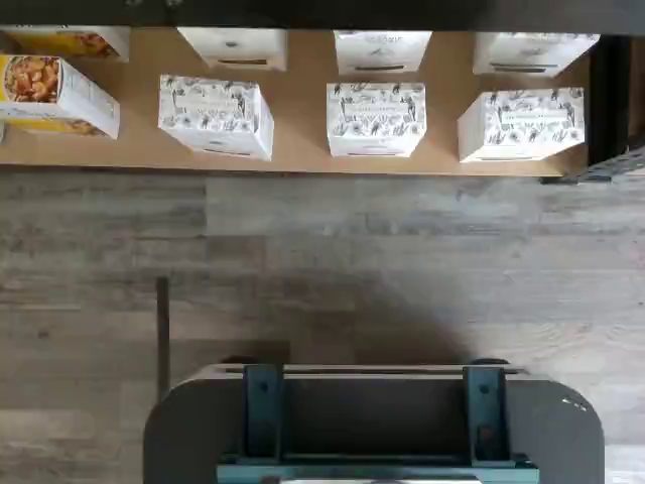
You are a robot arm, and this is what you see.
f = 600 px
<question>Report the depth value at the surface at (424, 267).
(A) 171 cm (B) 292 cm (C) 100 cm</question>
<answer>C</answer>
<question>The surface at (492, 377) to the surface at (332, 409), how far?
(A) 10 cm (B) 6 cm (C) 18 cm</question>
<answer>C</answer>
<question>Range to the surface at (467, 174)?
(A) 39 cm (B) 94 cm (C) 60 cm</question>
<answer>B</answer>
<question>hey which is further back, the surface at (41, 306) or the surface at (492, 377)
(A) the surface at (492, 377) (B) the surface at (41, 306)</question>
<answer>B</answer>
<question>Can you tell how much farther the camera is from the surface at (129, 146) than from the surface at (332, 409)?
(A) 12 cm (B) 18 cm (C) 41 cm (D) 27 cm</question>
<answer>D</answer>
